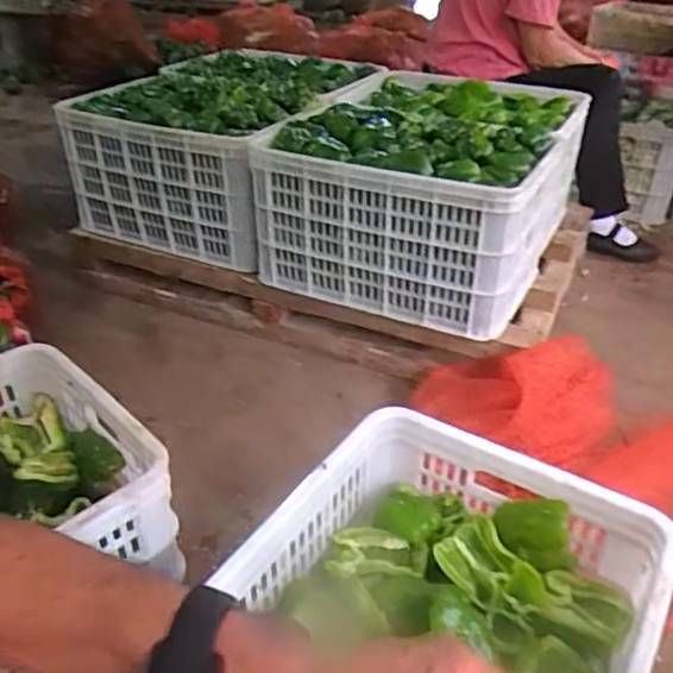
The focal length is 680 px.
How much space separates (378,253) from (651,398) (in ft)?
1.959

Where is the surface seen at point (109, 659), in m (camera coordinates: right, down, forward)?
(-0.118, 0.169, 0.357)

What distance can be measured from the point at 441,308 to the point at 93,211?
75.8 cm

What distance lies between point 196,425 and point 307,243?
377 millimetres

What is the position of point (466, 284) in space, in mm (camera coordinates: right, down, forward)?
(218, -87, 1143)

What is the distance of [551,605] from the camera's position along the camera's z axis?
0.689 meters

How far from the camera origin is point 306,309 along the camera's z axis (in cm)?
131.8

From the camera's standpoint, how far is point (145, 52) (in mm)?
2350

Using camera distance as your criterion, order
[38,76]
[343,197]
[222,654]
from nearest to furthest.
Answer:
[222,654]
[343,197]
[38,76]

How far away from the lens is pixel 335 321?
1.306m

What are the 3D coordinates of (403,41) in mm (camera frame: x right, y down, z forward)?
(209, -920, 2127)

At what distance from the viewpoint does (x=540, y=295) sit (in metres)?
1.348

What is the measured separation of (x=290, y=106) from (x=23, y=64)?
1646 millimetres

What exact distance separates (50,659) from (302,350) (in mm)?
1043

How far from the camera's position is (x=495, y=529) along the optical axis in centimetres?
76.5

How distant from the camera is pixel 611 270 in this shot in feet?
5.518

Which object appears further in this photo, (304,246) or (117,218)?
(117,218)

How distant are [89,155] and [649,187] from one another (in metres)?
1.441

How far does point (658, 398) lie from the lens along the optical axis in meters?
1.297

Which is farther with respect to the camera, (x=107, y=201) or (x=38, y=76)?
(x=38, y=76)

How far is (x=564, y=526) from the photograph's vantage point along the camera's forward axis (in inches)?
29.14

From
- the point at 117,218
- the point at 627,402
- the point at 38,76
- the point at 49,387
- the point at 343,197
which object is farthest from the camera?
the point at 38,76

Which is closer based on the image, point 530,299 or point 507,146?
point 507,146
